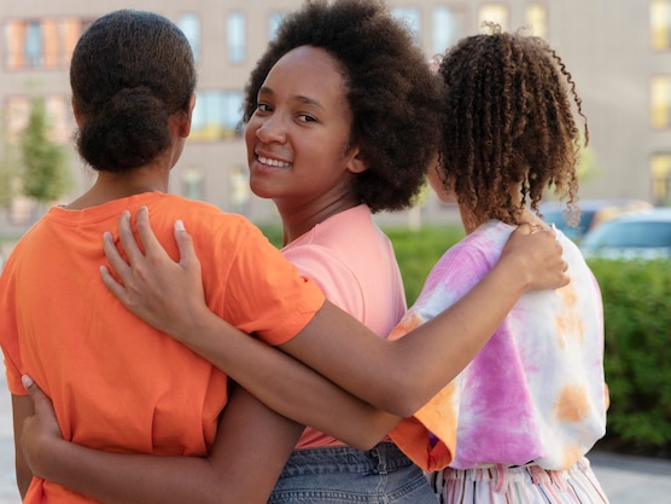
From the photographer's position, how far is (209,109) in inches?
1458

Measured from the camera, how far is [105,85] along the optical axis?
5.69ft

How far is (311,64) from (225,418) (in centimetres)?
76

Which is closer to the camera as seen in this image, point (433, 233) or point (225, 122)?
point (433, 233)

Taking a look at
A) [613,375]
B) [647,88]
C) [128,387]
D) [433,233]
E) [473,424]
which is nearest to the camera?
[128,387]

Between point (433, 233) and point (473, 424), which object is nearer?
point (473, 424)

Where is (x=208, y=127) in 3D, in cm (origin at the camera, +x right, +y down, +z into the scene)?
(-476, -465, 3715)

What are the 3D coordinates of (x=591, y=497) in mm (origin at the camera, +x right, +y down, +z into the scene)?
(554, 529, 2140)

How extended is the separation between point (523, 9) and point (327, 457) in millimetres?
35533

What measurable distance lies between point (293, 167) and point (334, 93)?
0.17 m

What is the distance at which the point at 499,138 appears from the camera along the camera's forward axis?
210 cm

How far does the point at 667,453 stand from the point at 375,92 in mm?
5017

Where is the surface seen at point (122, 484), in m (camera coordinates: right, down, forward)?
(-0.36, 0.39, 1.68)

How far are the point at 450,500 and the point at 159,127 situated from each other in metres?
1.02

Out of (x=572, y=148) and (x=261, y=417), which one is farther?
(x=572, y=148)

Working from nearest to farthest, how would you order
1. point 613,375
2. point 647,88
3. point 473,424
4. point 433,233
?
point 473,424, point 613,375, point 433,233, point 647,88

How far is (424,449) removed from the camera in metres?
1.88

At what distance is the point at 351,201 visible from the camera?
2142 millimetres

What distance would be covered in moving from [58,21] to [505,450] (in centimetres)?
3866

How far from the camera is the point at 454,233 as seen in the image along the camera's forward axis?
516 inches

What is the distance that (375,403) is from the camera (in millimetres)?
1706

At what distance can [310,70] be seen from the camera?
203 cm

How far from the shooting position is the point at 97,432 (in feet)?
5.59
